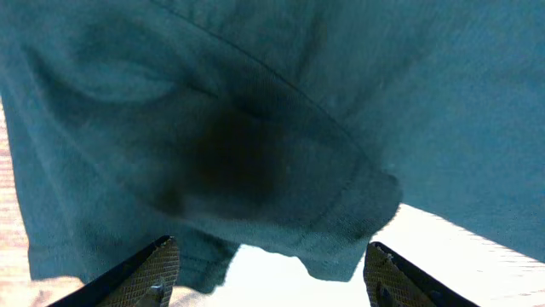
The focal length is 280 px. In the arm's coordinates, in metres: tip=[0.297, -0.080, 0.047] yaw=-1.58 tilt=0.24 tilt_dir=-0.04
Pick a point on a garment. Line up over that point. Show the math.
Garment: pixel (222, 123)
Where the gripper would land: (271, 207)
Gap right in the image ≈ -0.023 m
Gap up in the image ≈ 0.039 m
Image right, in the arm's axes = (cos(yaw), sin(yaw)) = (cos(-1.58), sin(-1.58)) = (-0.009, -1.000)
Image up, in the arm's axes = (-sin(yaw), cos(yaw)) = (1.000, -0.009)
Move = gap right × image right + gap up × image up = -0.023 × (-0.009, -1.000) + 0.039 × (1.000, -0.009) = (0.039, 0.023) m
Target = tip + move = (0.297, -0.080) + (0.039, 0.023) = (0.336, -0.057) m
Distance to move = √(0.039² + 0.023²) = 0.045 m
Already lined up (within 0.02 m)? 0.045 ≥ 0.02, so no
